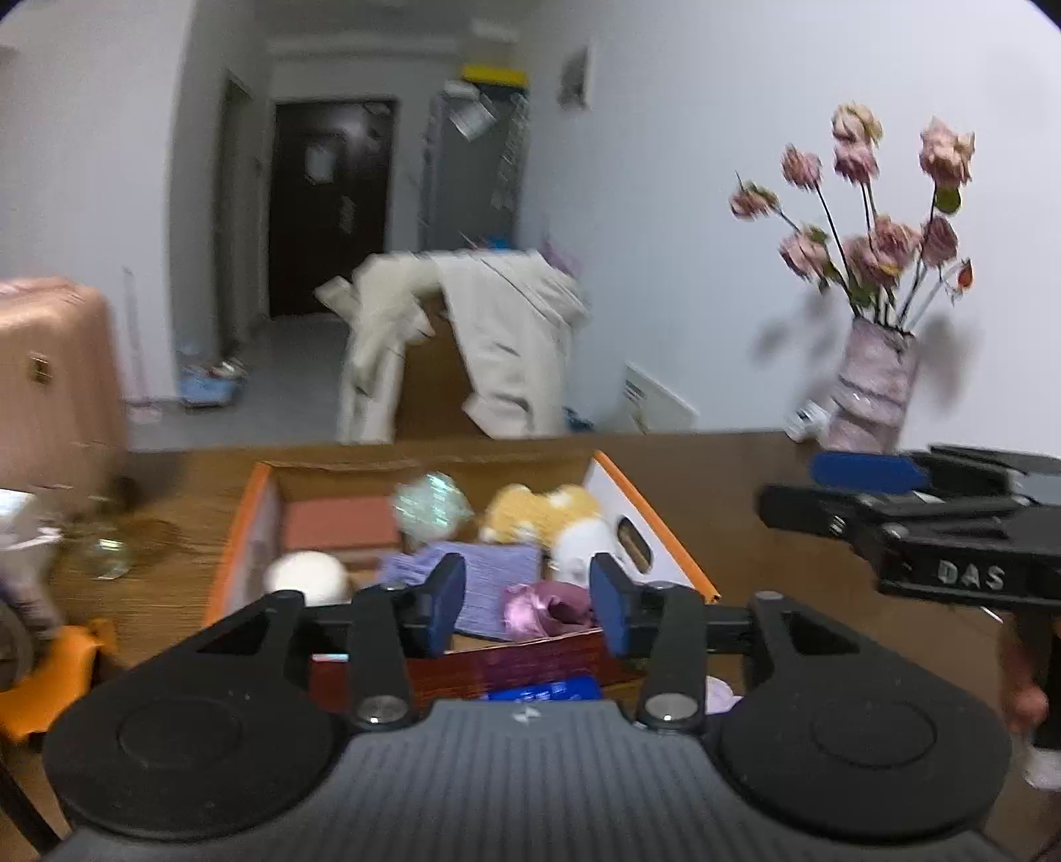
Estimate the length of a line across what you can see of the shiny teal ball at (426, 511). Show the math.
True size ≈ 6.5 cm
Edge pixels: (396, 524), (464, 495)
Size in the image = √((464 − 396)² + (524 − 495)²) = 74 px
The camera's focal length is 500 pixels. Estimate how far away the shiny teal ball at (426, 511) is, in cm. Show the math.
Distance from the camera = focal length × true size / size in the image = 500 × 6.5 / 74 = 43.9 cm
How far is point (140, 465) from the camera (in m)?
0.490
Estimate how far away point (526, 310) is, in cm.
108.7
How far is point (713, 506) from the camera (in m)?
0.552
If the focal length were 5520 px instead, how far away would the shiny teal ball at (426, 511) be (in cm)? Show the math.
Distance from the camera = focal length × true size / size in the image = 5520 × 6.5 / 74 = 484.9 cm
